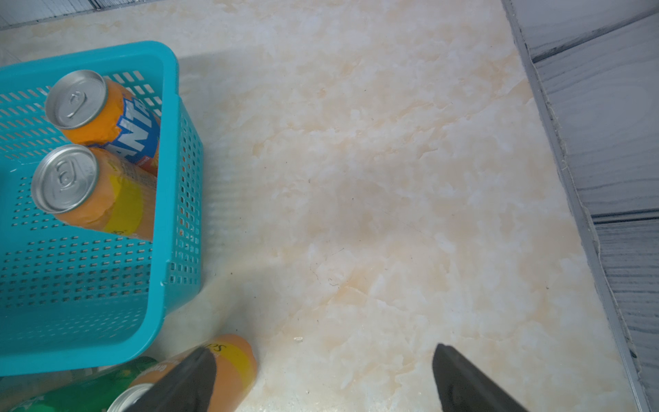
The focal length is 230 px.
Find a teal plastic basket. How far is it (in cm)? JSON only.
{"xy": [92, 288], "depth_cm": 27.9}
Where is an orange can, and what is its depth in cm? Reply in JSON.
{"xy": [94, 191], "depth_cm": 17.8}
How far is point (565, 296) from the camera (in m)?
0.235
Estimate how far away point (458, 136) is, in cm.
28.1
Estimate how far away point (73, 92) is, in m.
0.197
